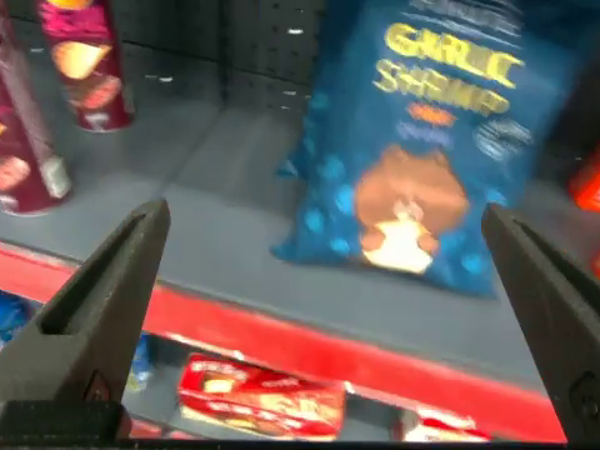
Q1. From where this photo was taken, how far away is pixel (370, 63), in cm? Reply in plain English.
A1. Approximately 31.9 centimeters.

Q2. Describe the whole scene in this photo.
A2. A gripper's two dark fingers reach toward a grey store shelf with a red front edge. A large blue bag of garlic shrimp snacks stands on the shelf, with dark red cylindrical containers to the left. Below the edge, a red package and some other items can be seen on a lower level.

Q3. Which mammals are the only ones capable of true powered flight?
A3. bats

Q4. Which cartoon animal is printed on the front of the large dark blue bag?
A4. a brown bear

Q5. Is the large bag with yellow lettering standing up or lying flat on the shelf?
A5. It is standing upright on the shelf.

